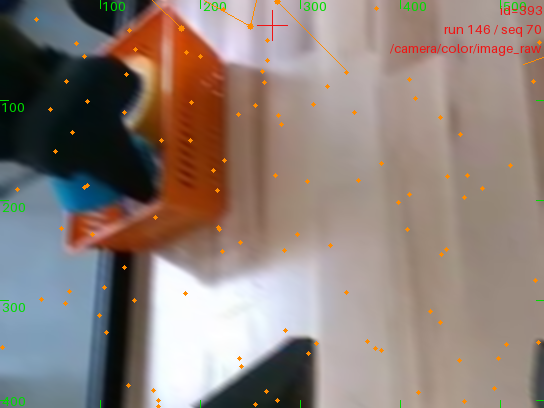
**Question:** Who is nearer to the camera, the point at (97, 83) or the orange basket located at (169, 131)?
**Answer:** The point at (97, 83).

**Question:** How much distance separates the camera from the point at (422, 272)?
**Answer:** 319 mm.

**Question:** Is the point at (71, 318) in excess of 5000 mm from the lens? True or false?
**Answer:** False.

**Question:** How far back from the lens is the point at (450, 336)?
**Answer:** 297 mm.

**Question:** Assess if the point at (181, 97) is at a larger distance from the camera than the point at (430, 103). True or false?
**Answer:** True.

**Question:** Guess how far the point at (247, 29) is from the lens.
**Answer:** 489 mm.

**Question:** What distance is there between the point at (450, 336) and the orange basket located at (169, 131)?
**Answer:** 224 mm.

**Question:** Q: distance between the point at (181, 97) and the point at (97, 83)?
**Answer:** 88 mm.

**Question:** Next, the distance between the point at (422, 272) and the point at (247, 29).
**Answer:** 249 mm.

